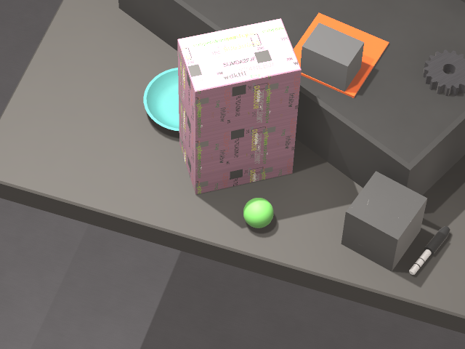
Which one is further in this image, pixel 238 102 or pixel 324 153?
pixel 324 153

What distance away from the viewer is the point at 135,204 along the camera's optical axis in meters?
1.423

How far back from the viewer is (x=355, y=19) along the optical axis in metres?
1.558

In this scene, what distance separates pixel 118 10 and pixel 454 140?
38.9cm

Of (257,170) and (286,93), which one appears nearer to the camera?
(286,93)

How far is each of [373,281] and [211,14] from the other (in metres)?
0.355

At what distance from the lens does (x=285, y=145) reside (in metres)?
1.405

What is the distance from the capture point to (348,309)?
241.4 centimetres

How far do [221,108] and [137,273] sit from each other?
114.7 centimetres

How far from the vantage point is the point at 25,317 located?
239.5 centimetres

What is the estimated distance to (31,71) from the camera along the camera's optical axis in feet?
4.968

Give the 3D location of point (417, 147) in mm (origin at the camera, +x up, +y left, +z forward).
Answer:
(26, -181, 1464)

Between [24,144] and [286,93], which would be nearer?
[286,93]

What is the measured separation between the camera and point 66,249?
2.470 m

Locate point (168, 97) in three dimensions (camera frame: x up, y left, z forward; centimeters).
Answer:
(7.7, 6.3, 149.3)

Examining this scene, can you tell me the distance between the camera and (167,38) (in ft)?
5.023

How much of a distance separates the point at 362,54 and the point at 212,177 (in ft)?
0.747

